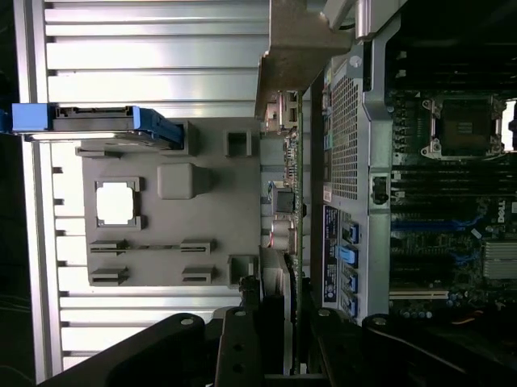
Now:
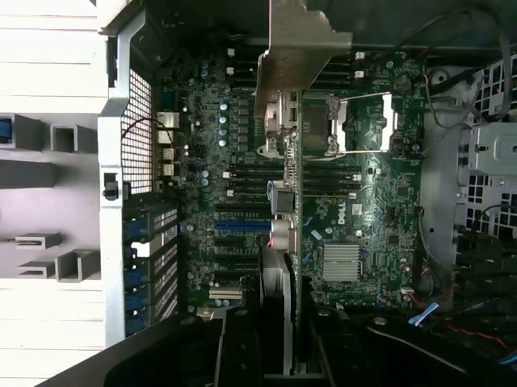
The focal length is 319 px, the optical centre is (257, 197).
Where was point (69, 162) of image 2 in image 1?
[223, 168]
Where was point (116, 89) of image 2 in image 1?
[370, 93]
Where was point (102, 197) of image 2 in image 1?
[371, 201]
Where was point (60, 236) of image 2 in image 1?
[216, 242]
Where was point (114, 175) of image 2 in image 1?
[384, 179]
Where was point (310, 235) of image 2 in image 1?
[470, 234]
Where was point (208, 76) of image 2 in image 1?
hidden
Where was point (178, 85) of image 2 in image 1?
hidden
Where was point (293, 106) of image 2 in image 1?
moved
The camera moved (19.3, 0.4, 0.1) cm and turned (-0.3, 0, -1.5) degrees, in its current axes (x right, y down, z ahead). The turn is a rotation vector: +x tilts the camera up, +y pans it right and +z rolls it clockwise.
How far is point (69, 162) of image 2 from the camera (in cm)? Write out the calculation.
In image 1: (223, 168)
Lens distortion: small
Without the rotation = (223, 168) rotated by (0.3, 0, 1.5) degrees = (224, 165)
Parallax in x = 224 - 69 = 155 px
Pixels from centre = 224 - 257 = -33 px
Depth = (focal length * move right - pixels from centre * move ahead) / parallax = (319 * 19.3 - (-33) * 0.1) / 155 = (6156.7 - (-3.3)) / 155 = 6160 / 155 = 39.7 cm
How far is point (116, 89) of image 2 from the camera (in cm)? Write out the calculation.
In image 1: (370, 93)
Lens distortion: small
Without the rotation = (370, 93) rotated by (0.3, 0, 1.5) degrees = (373, 94)
Parallax in x = 373 - 116 = 257 px
Pixels from centre = 373 - 257 = 116 px
Depth = (focal length * move right - pixels from centre * move ahead) / parallax = (319 * 19.3 - 116 * 0.1) / 257 = (6156.7 - 11.6) / 257 = 6145.1 / 257 = 23.9 cm
